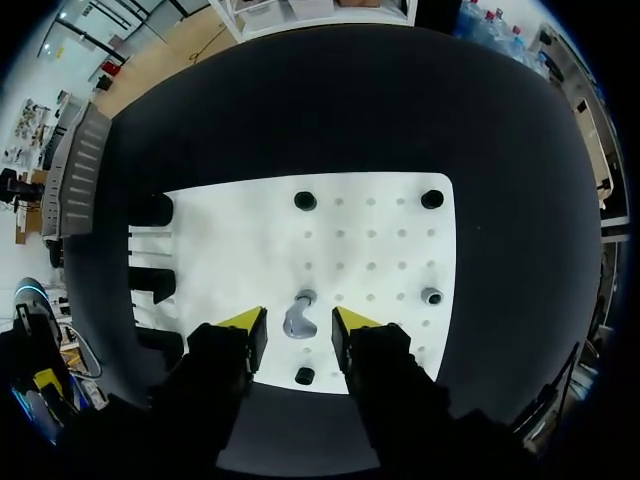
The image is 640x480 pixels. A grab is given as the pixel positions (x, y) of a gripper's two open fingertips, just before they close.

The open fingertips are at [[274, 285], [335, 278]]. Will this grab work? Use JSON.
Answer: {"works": false, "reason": "slips"}

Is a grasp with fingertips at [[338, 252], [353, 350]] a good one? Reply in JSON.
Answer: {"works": false, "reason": "misses"}

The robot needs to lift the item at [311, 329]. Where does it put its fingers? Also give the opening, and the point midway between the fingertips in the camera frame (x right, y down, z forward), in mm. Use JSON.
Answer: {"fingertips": [[277, 309], [337, 307]], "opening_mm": 38, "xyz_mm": [0, 46, 123]}

